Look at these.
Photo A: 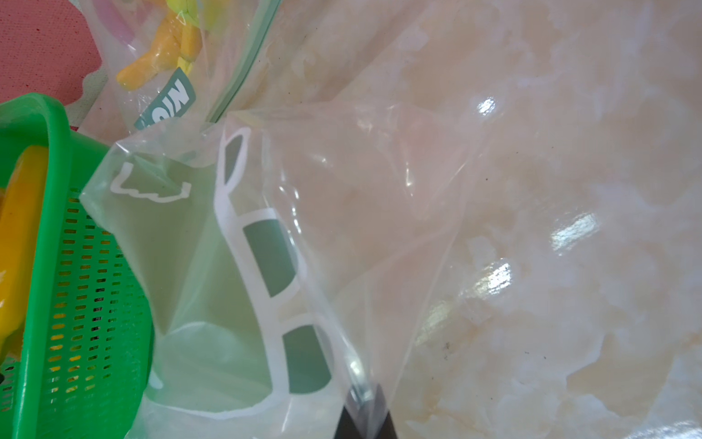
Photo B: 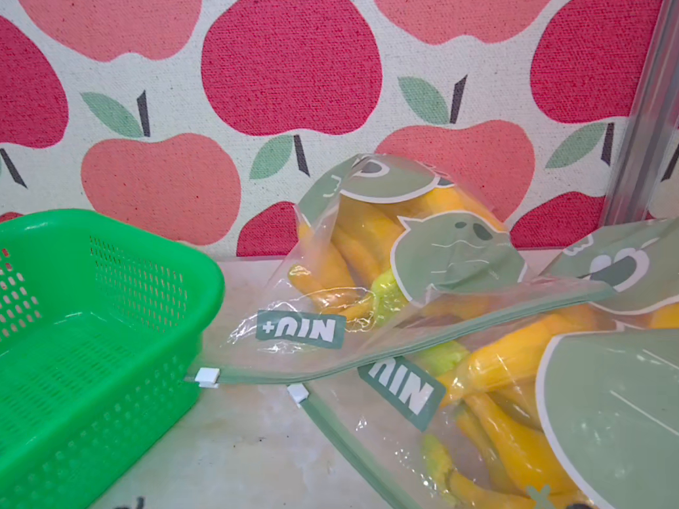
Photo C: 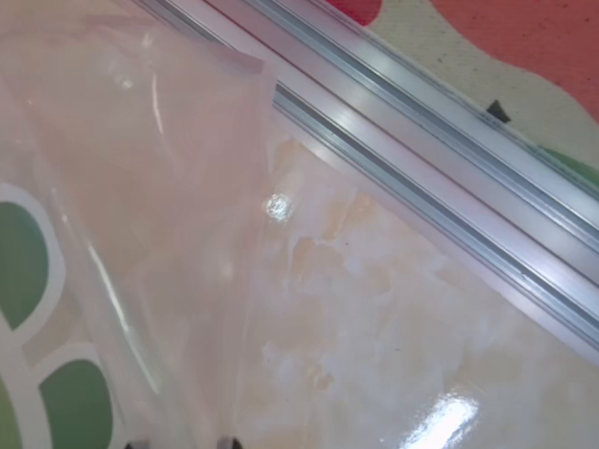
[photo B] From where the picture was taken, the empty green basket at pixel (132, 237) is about 0.383 m away.
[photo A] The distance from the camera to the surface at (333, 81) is 0.227 m.
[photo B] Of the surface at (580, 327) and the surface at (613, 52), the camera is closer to the surface at (580, 327).
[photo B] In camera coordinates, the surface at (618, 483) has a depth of 0.161 m.
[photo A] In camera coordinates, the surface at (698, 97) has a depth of 0.131 m.
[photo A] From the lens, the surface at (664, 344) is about 0.128 m away.
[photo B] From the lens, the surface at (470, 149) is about 0.492 m away.
